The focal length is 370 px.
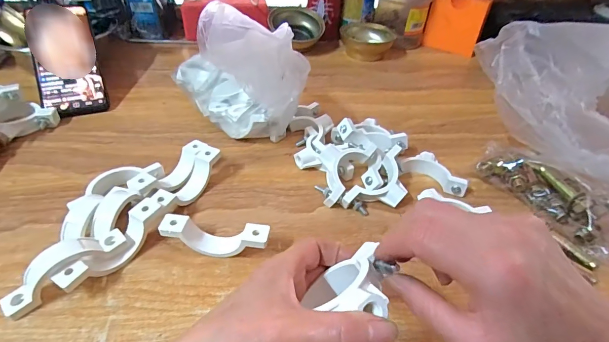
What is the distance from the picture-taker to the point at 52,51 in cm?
47.8

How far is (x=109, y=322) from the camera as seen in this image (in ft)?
0.873

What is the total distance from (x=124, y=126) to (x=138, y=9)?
0.986ft

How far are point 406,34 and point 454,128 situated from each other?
0.288m

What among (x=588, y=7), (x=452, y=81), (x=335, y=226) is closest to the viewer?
(x=335, y=226)

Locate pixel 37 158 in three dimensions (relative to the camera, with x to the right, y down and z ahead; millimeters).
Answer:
(-289, -13, 398)

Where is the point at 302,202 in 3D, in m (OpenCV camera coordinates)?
(-0.002, 0.031, 0.370)

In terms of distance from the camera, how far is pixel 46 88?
0.465m

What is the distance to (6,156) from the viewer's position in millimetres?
401

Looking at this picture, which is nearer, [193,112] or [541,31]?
[541,31]

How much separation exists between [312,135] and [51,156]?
0.289 m

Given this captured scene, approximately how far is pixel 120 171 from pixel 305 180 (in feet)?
0.610

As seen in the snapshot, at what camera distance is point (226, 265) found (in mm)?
307

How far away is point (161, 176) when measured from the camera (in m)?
0.376

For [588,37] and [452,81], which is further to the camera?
[452,81]

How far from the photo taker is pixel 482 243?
0.577 feet

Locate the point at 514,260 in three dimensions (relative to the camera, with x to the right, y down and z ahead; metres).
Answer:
(0.097, 0.042, 0.170)

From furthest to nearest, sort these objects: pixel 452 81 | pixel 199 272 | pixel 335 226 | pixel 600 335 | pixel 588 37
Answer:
pixel 452 81 → pixel 588 37 → pixel 335 226 → pixel 199 272 → pixel 600 335

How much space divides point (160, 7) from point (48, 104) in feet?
0.928

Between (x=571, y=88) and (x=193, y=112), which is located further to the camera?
(x=193, y=112)

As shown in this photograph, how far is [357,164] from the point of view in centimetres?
40.4

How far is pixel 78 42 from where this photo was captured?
1.619ft

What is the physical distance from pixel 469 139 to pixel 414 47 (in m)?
0.337
